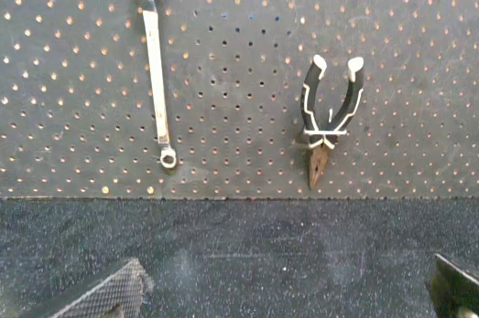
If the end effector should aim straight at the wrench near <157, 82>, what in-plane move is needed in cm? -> left by 13.7 cm; up by 1.6 cm
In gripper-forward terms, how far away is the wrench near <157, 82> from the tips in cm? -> 22.6 cm
